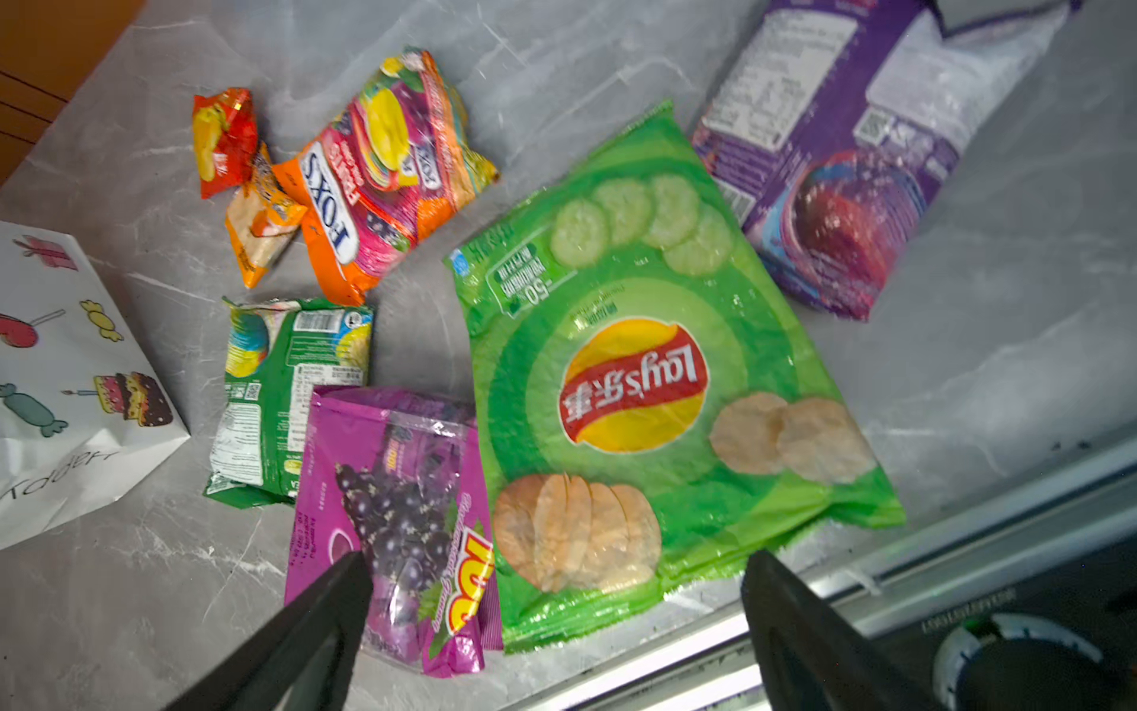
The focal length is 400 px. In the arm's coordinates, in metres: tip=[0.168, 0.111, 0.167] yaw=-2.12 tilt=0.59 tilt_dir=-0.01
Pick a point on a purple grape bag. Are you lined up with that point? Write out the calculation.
Purple grape bag: pixel (400, 511)
Spot straight below the gripper: (620, 464)
Error right in the picture ≈ -0.122 m
Error up in the picture ≈ -0.032 m
Picture right, in the arm's axes = (cos(yaw), sin(yaw)) = (cos(-2.12), sin(-2.12)) = (-0.522, -0.853)
Picture up, in the arm's axes = (-sin(yaw), cos(yaw)) = (0.853, -0.522)
Move = error right * picture right + error up * picture up = -0.122 * (-0.522, -0.853) + (-0.032) * (0.853, -0.522) = (0.036, 0.121) m
Goal = tip + move = (0.168, 0.111) + (0.036, 0.121) = (0.204, 0.232) m
Distance to move = sqrt(0.036^2 + 0.121^2) = 0.126 m
Lined up (within 0.02 m)? 0.126 >= 0.02, so no
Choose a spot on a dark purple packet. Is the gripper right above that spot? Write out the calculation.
Dark purple packet: pixel (862, 154)
Spot straight below the gripper: (620, 464)
Error right in the picture ≈ 0.109 m
Error up in the picture ≈ 0.135 m
Picture right, in the arm's axes = (cos(yaw), sin(yaw)) = (cos(-2.12), sin(-2.12)) = (-0.522, -0.853)
Picture up, in the arm's axes = (-sin(yaw), cos(yaw)) = (0.853, -0.522)
Move = error right * picture right + error up * picture up = 0.109 * (-0.522, -0.853) + 0.135 * (0.853, -0.522) = (0.058, -0.163) m
Goal = tip + move = (0.168, 0.111) + (0.058, -0.163) = (0.226, -0.052) m
Distance to move = sqrt(0.058^2 + (-0.163)^2) = 0.173 m
Lined up (within 0.02 m)? 0.173 >= 0.02, so no
